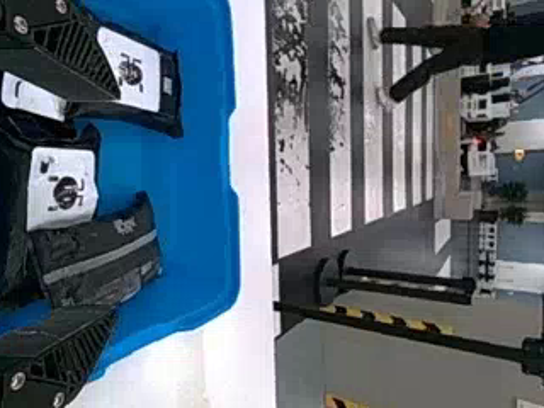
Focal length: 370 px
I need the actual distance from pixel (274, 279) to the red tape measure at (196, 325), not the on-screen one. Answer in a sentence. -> The camera can't see the red tape measure from here.
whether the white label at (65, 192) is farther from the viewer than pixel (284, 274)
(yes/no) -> No.
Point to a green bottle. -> The camera can't see the green bottle from here.
